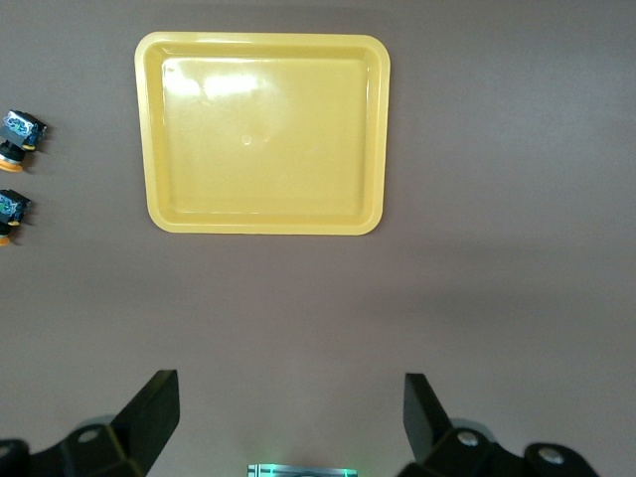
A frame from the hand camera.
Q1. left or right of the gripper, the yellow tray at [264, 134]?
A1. Left, I think.

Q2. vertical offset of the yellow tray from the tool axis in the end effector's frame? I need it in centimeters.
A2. Looks like 16.5 centimetres up.

